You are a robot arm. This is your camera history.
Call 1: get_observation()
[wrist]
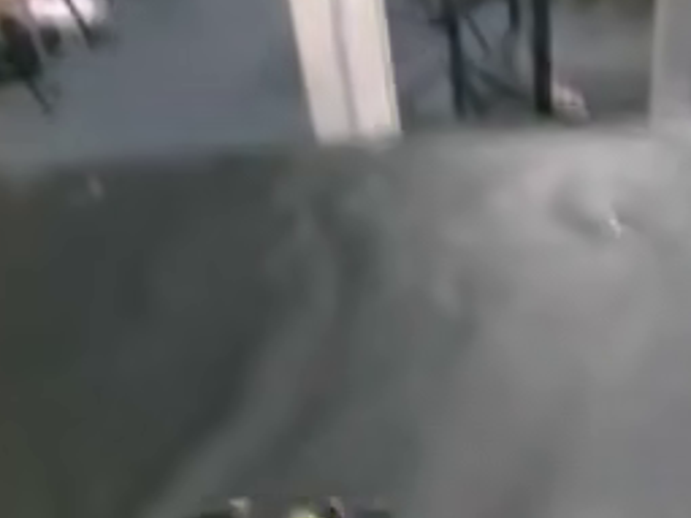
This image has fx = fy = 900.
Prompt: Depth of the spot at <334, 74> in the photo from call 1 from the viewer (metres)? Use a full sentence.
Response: The spot at <334, 74> in the photo from call 1 sits 1.15 m from the camera.

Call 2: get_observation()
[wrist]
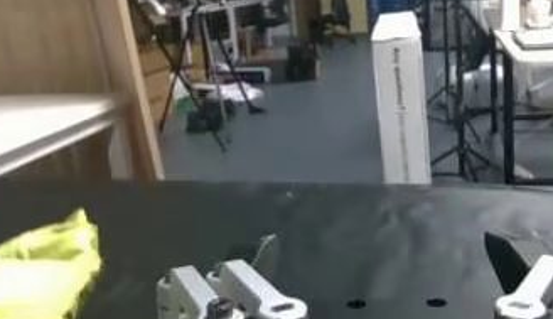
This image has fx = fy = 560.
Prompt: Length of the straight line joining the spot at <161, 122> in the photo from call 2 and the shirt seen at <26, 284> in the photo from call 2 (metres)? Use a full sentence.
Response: The spot at <161, 122> in the photo from call 2 and the shirt seen at <26, 284> in the photo from call 2 sit about 3.96 m from each other.

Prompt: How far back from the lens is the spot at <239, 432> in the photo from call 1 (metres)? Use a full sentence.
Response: The camera is separated from the spot at <239, 432> in the photo from call 1 by 0.31 m.

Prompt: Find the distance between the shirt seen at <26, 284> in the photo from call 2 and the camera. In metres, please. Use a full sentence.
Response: The distance from the camera to the shirt seen at <26, 284> in the photo from call 2 is 0.30 m.

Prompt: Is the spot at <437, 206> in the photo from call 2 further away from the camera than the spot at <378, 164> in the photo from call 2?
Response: no

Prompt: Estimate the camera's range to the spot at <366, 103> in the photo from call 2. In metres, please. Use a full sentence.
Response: In camera coordinates, the spot at <366, 103> in the photo from call 2 has a depth of 4.24 m.

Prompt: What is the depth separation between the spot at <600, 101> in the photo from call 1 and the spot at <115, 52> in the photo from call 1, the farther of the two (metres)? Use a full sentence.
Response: Behind the spot at <600, 101> in the photo from call 1, at a greater camera distance, sits the spot at <115, 52> in the photo from call 1, by 1.21 m.

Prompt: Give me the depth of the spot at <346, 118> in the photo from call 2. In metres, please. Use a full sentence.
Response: The spot at <346, 118> in the photo from call 2 is at a depth of 3.94 m.

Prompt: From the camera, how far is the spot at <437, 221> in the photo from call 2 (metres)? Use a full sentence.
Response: The scene depth at the spot at <437, 221> in the photo from call 2 is 0.56 m.

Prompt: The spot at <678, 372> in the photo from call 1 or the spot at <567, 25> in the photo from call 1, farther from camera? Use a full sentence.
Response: Of the spot at <678, 372> in the photo from call 1 and the spot at <567, 25> in the photo from call 1, the more distant from the viewpoint is the spot at <567, 25> in the photo from call 1.

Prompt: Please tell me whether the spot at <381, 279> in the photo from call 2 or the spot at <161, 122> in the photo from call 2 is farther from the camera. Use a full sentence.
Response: Comparing how far the spot at <381, 279> in the photo from call 2 and the spot at <161, 122> in the photo from call 2 are from the camera, the farther is the spot at <161, 122> in the photo from call 2.

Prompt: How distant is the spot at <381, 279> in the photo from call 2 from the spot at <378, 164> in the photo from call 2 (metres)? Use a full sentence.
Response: The 3D distance between the spot at <378, 164> in the photo from call 2 and the spot at <381, 279> in the photo from call 2 comes to 2.60 m.

